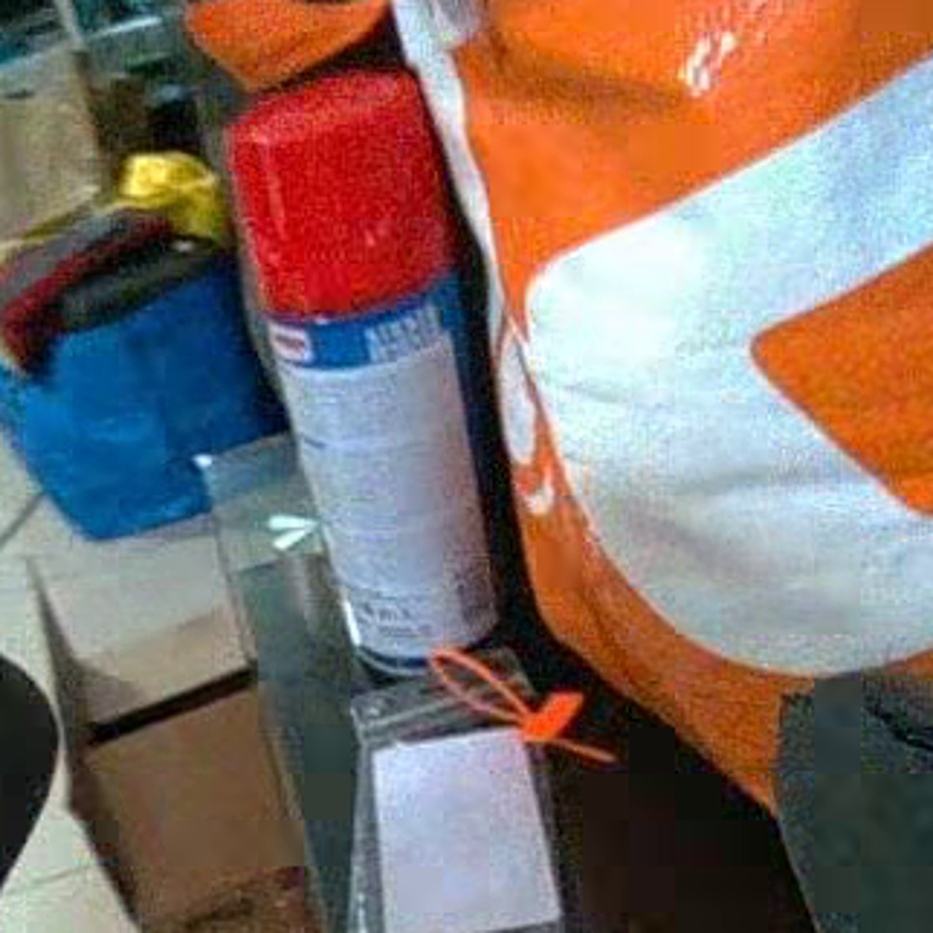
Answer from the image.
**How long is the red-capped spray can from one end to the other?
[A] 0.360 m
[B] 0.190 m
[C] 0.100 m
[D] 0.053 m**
[B]

